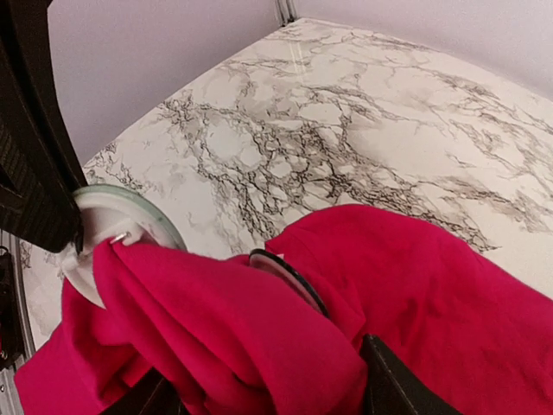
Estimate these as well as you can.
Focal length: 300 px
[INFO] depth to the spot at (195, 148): 14.6 in.
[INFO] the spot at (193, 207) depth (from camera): 12.2 in.
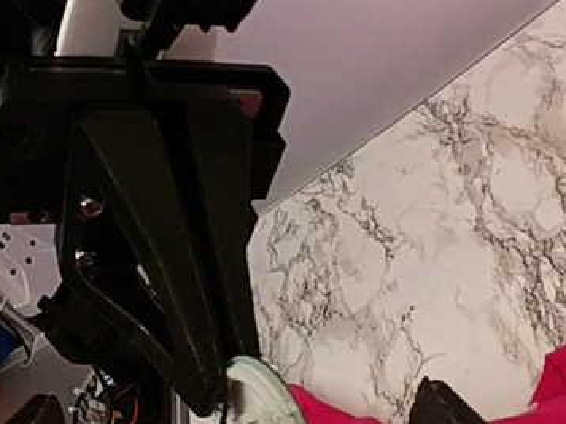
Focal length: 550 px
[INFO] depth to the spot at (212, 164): 5.6 in.
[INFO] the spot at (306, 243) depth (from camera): 22.3 in.
